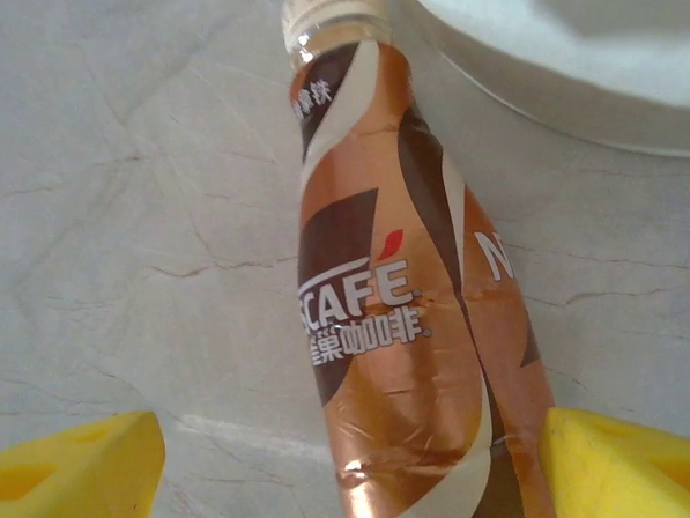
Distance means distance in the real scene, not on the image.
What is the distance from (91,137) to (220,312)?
9.4 centimetres

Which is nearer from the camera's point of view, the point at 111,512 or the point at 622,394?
the point at 111,512

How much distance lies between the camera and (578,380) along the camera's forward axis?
142 mm

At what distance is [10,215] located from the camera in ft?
0.666

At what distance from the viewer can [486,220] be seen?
11.9cm

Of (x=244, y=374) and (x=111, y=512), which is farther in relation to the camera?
(x=244, y=374)

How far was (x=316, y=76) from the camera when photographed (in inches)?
4.92

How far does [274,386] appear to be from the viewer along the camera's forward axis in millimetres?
169

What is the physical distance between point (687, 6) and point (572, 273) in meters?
0.084

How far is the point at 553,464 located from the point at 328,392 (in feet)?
0.164

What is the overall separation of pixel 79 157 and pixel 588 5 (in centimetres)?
19.9

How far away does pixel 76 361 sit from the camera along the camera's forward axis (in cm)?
19.4

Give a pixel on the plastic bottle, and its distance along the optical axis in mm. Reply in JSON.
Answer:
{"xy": [394, 331], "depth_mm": 99}

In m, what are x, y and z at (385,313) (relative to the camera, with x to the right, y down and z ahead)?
(0.009, 0.012, 0.100)

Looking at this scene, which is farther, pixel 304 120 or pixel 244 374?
pixel 244 374

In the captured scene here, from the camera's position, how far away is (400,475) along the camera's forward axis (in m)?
0.095

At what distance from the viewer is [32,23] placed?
198 millimetres

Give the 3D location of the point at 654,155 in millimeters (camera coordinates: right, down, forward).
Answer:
(93, -31, 135)
